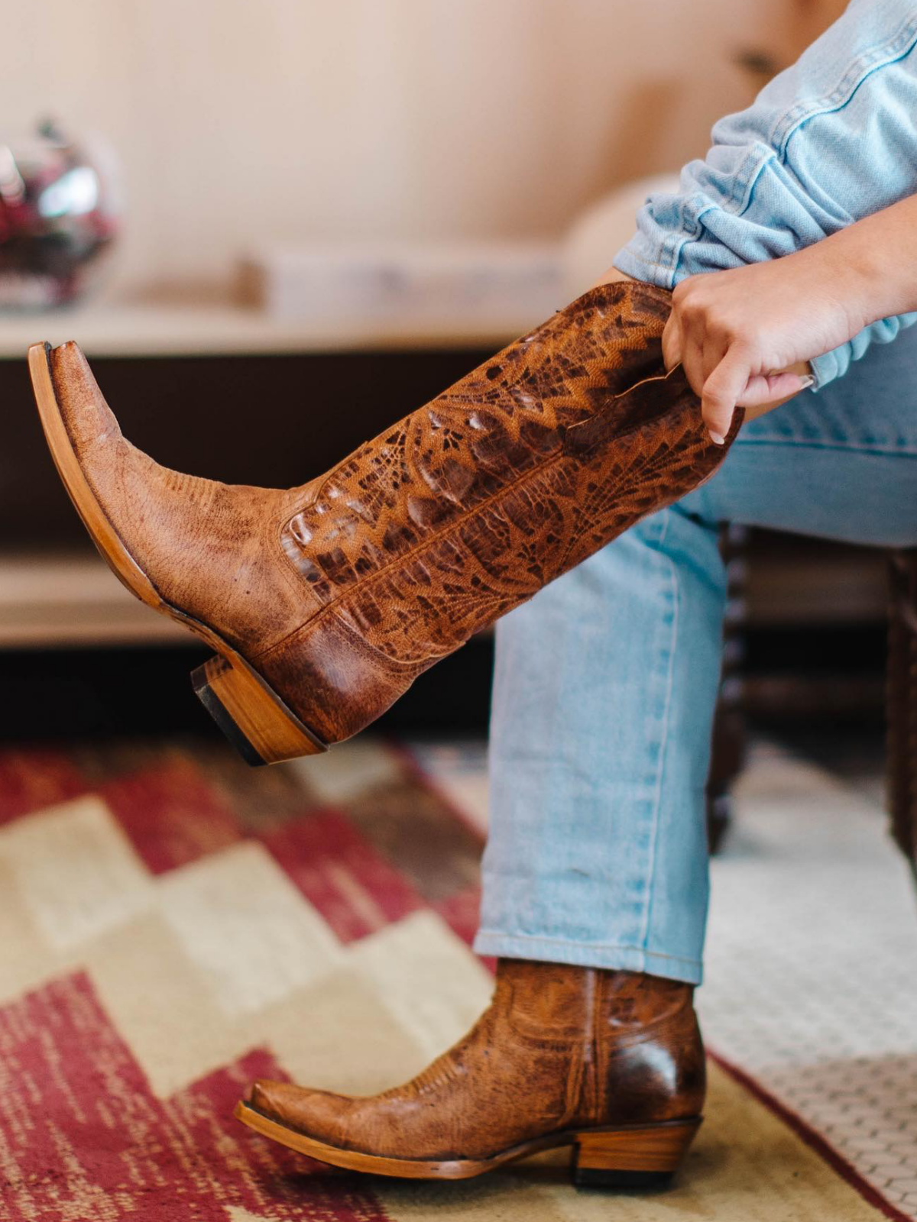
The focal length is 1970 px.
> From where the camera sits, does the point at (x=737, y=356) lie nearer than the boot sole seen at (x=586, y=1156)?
yes
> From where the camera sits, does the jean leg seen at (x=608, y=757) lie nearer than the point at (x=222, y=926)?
yes
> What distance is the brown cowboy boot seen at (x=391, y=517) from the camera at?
1.171 m
